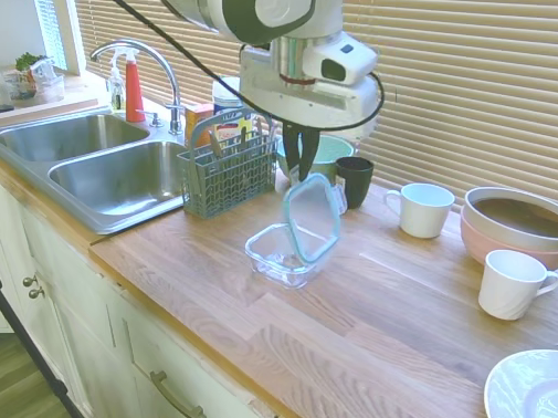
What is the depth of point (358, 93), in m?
0.497
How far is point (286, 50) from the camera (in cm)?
50.1
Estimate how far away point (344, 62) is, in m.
0.482
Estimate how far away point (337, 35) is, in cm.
49.6
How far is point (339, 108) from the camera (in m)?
0.531
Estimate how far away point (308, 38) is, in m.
0.483
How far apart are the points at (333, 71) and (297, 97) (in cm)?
7.7
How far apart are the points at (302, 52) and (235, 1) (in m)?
0.119
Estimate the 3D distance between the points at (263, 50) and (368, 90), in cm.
15.7
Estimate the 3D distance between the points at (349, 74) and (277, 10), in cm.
11.4
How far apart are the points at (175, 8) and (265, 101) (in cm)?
16.8
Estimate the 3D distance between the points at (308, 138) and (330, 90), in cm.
8.8
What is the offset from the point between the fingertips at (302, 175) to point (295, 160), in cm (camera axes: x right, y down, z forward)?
-1.2, -1.9, -2.4
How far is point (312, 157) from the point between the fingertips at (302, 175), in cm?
4.0
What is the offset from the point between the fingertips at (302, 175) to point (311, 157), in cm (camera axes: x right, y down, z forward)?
0.9, -2.2, -3.5
